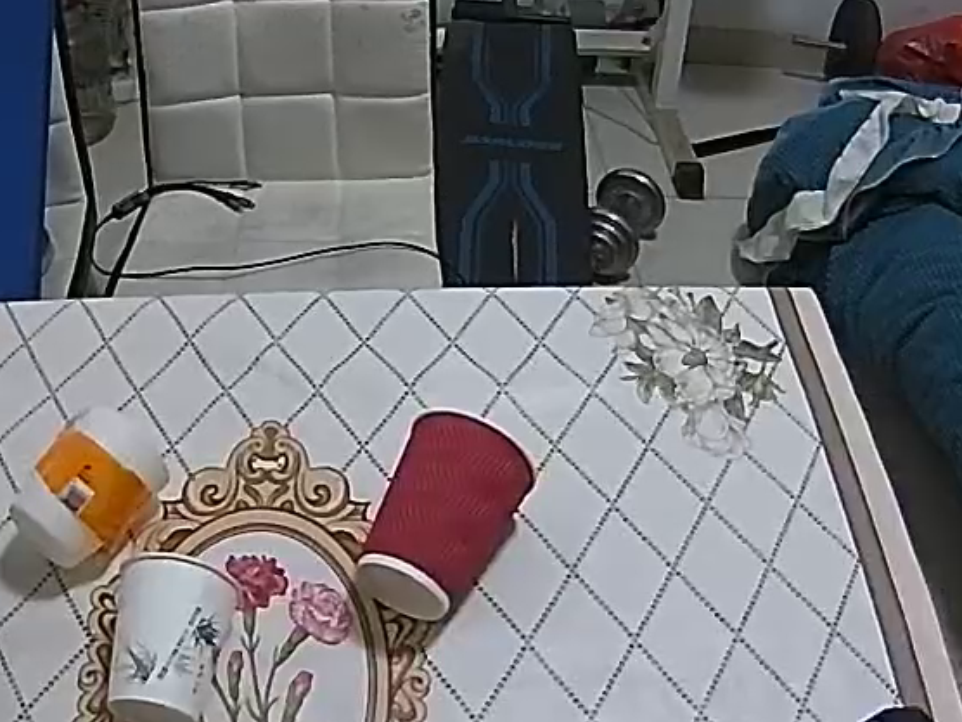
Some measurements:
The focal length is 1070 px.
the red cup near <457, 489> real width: 8 cm
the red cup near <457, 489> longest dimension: 13 cm
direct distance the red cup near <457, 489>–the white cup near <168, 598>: 18 cm
